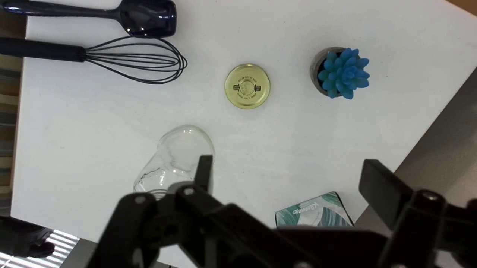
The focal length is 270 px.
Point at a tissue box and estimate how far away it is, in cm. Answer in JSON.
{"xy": [320, 212], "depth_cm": 45.6}
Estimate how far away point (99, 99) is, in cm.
42.1
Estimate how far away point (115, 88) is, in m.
0.413
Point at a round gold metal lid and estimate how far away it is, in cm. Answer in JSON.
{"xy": [247, 82], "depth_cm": 39.8}
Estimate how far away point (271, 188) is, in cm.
48.6
